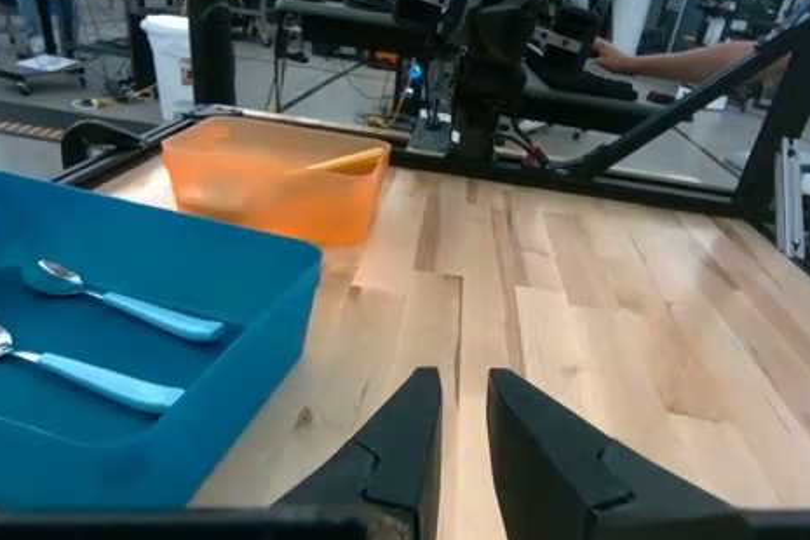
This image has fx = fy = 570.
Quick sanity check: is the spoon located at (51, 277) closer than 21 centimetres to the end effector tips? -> nope
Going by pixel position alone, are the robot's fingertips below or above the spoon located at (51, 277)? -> below
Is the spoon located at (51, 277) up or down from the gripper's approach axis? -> down
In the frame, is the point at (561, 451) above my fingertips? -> nope
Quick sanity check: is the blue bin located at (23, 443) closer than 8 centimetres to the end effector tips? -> nope
